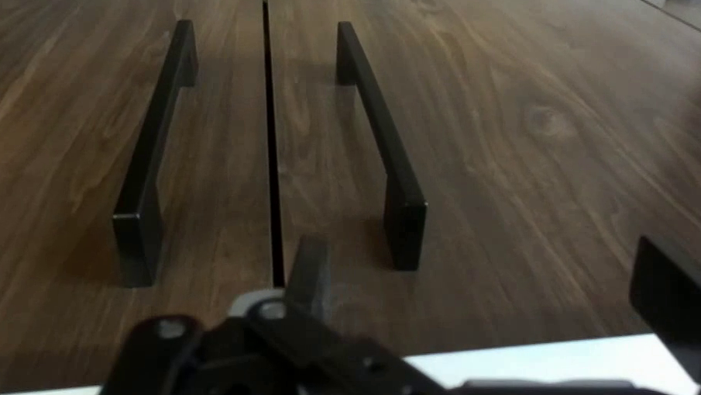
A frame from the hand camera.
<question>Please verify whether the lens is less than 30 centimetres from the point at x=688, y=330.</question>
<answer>Yes.</answer>
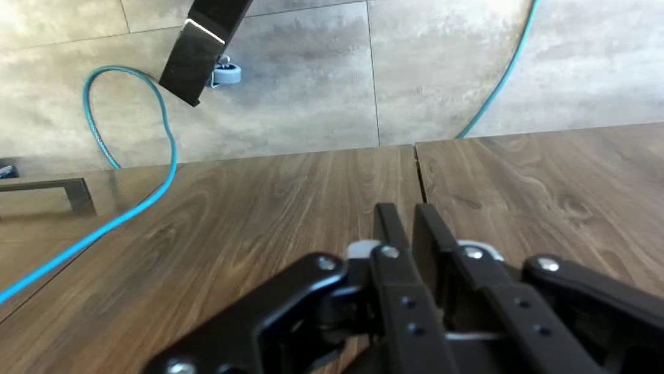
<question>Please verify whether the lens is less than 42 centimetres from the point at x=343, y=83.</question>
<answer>No.</answer>
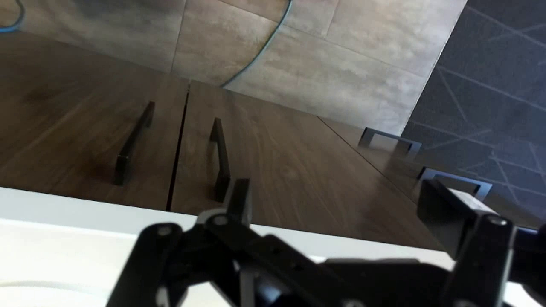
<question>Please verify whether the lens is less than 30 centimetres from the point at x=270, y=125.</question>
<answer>No.</answer>
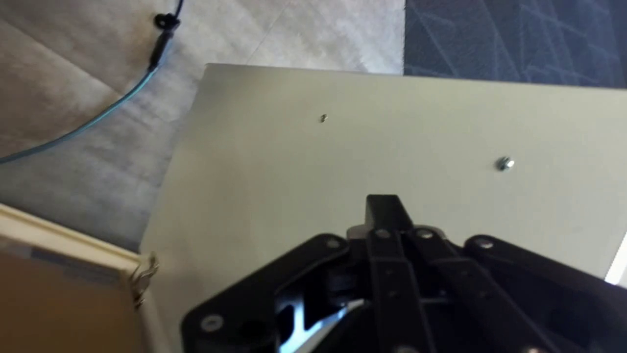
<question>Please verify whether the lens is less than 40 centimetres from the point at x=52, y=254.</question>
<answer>No.</answer>
